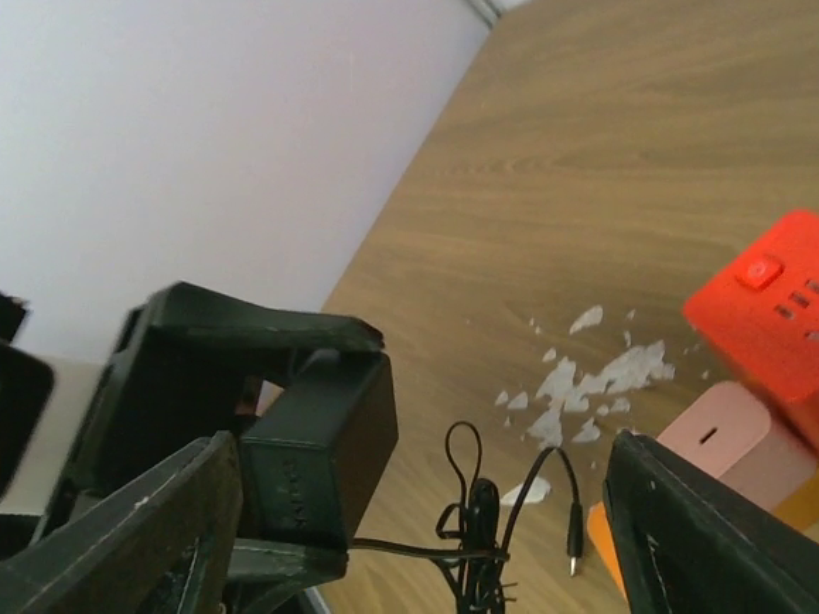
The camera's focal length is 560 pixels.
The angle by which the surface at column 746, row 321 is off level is 2°.
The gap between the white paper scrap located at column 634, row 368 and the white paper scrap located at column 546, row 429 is 36 millimeters.
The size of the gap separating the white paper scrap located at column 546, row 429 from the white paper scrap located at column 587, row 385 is 19 millimeters.
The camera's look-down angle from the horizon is 29°.
